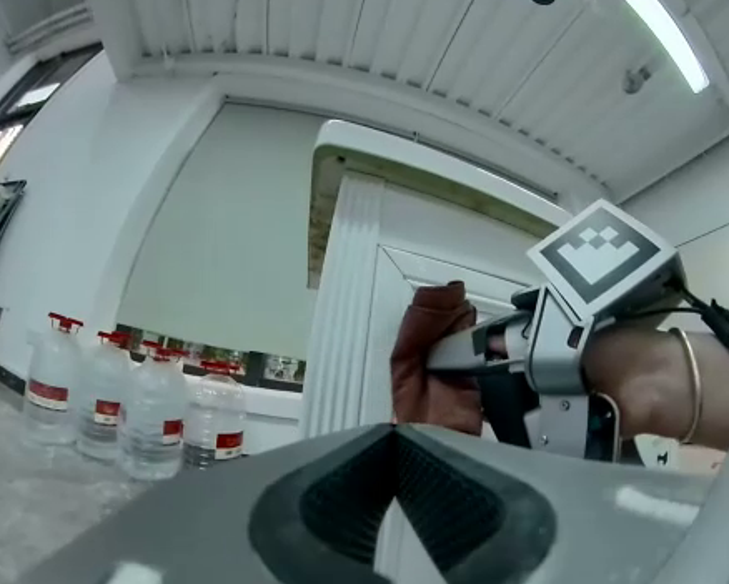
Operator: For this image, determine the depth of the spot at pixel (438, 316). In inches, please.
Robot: Depth: 7.9 in.
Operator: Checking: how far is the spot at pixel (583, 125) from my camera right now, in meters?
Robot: Roughly 1.665 m.
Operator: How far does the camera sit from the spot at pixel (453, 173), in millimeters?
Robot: Maybe 283 mm.
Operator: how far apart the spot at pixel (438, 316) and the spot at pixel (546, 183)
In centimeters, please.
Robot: Looks like 301.3 cm.
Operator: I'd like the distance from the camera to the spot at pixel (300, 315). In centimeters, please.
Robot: I'd estimate 147.2 cm.
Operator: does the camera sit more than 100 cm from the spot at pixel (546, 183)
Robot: yes
